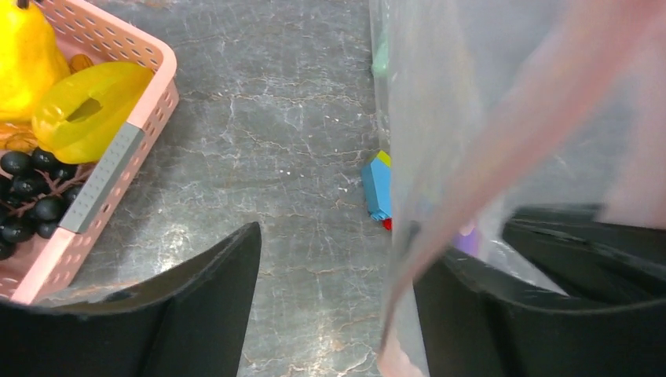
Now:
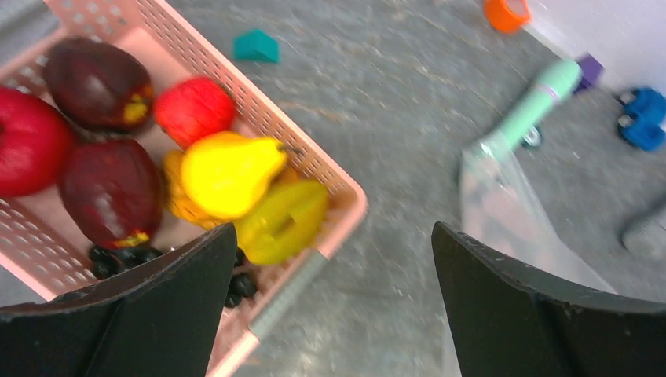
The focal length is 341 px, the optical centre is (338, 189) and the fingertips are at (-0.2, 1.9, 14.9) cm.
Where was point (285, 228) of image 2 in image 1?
[90, 112]
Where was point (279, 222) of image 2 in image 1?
[77, 105]
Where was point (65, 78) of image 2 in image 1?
out of view
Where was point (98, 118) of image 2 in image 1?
out of view
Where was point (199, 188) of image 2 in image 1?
out of view
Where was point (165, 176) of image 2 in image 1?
out of view
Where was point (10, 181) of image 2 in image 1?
out of view
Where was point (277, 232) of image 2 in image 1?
[77, 116]
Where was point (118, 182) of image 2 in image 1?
out of view
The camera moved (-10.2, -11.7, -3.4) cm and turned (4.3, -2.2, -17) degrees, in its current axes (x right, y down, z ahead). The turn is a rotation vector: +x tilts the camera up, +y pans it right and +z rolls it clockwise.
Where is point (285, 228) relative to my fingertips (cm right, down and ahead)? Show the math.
Same point in image 1: (90, 112)
Lens distortion: small
With the camera's turn undone = (90, 112) rotated by (-4.3, 2.2, 17) degrees = (142, 76)
Parallax in y = 76 − 228 = -152 px
Pixels from centre = 76 − 189 = -113 px
Depth = (focal length × move down − pixels from centre × move ahead) / parallax = (341 × (-11.7) − (-113) × (-3.4)) / (-152) = (-3989.7 − 384.2) / (-152) = -4373.9 / (-152) = 28.8 cm
Right of the camera = (x − centre x) × depth / focal length = (285 − 338) × 28.8 / 341 = -4.5 cm
Down from the camera = (y − centre y) × depth / focal length = (228 − 189) × 28.8 / 341 = 3.3 cm
From the fingertips = (right, down, depth) − fingertips = (-4.5, 3.3, 28.8) − (-0.2, 1.9, 14.9) = (-4.3, 1.4, 13.9) cm
Between the fingers? no
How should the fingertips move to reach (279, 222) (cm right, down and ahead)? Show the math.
Same point in image 1: (77, 105)
Lens distortion: small
With the camera's turn undone = (77, 105) rotated by (-4.3, 2.2, 17) degrees = (133, 66)
Parallax in y = 66 − 222 = -156 px
Pixels from centre = 66 − 189 = -123 px
Depth = (focal length × move down − pixels from centre × move ahead) / parallax = (341 × (-11.7) − (-123) × (-3.4)) / (-156) = (-3989.7 − 418.2) / (-156) = -4407.9 / (-156) = 28.3 cm
Right of the camera = (x − centre x) × depth / focal length = (279 − 338) × 28.3 / 341 = -4.9 cm
Down from the camera = (y − centre y) × depth / focal length = (222 − 189) × 28.3 / 341 = 2.7 cm
From the fingertips = (right, down, depth) − fingertips = (-4.9, 2.7, 28.3) − (-0.2, 1.9, 14.9) = (-4.7, 0.8, 13.4) cm
Between the fingers? no
